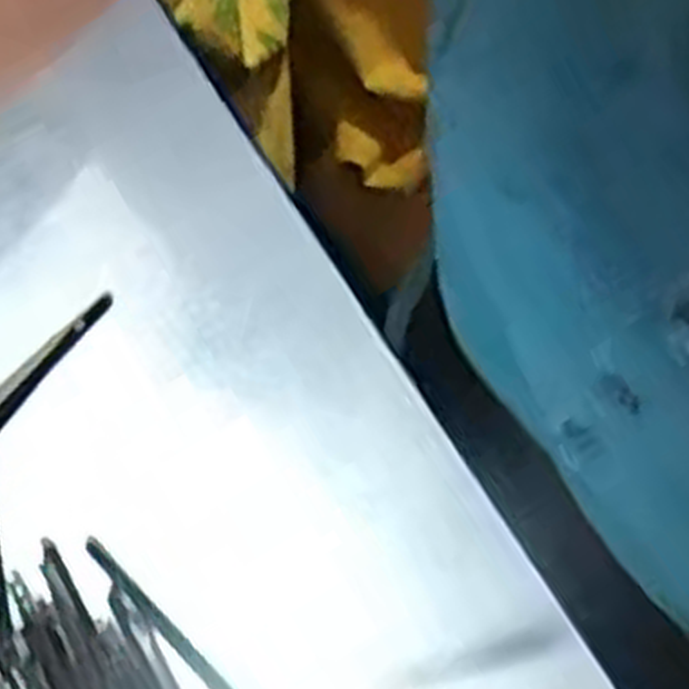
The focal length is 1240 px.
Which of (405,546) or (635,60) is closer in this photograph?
(635,60)

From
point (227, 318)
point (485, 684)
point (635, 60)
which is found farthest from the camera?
point (227, 318)

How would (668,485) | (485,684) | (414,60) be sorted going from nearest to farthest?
(668,485) < (485,684) < (414,60)

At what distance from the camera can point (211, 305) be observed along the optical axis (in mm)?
371

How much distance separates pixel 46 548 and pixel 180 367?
6.4 centimetres

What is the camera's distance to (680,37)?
252mm

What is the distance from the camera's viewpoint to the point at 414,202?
929mm

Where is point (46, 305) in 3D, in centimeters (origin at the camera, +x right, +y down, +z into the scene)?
(-8.8, -1.1, 37.6)

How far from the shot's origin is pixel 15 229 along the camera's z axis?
0.383 meters

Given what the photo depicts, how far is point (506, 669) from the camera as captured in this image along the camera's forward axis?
326 millimetres

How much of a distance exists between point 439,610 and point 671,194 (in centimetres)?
13.4

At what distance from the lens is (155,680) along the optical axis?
330 millimetres

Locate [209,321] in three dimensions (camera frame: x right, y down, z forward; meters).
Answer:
(-0.040, -0.006, 0.370)

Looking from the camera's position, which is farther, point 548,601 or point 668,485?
point 548,601

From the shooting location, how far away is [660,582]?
12.69 inches

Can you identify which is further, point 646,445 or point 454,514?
point 454,514

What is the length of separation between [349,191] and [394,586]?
2.033ft

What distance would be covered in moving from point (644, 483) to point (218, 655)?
12.4cm

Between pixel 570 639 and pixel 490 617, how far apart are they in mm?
22

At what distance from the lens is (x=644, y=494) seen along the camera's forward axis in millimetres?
301

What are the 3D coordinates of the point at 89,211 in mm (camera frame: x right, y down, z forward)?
(-77, -40, 385)

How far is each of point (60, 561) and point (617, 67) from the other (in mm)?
196

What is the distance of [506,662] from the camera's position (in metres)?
0.327
